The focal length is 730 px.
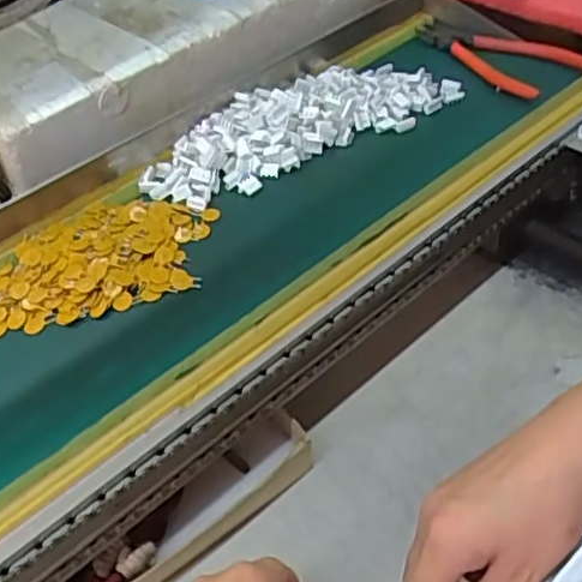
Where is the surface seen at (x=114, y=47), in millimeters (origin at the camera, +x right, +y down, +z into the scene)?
(-145, -200, 581)

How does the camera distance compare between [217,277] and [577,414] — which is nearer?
[577,414]

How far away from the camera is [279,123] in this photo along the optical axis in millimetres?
547

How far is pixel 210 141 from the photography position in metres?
0.548

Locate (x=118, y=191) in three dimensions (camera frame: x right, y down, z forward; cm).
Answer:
(-12.9, -7.5, 53.5)

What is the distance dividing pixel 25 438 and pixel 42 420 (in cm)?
1.3

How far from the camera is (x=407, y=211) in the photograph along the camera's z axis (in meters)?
0.503

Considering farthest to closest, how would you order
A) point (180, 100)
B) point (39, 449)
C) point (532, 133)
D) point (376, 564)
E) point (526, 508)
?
point (180, 100) → point (532, 133) → point (376, 564) → point (39, 449) → point (526, 508)

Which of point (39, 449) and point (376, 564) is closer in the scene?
point (39, 449)

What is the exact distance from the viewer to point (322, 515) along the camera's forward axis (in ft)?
1.570

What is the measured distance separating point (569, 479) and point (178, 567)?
23.8cm

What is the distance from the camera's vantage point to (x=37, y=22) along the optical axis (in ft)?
2.022

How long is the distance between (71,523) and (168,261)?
0.176 metres

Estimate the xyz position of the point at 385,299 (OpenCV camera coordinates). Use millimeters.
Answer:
(62, 5, 493)

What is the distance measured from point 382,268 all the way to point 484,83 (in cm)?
20.7

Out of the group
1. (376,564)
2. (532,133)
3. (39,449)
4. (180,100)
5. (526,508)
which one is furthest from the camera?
(180,100)

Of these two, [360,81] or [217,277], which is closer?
[217,277]

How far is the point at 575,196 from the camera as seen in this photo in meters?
0.621

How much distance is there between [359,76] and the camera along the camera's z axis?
587 millimetres

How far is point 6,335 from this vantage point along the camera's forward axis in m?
0.453

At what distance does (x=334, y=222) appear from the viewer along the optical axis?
0.505 m

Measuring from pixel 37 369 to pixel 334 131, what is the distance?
0.277 meters

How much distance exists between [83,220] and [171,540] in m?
0.225
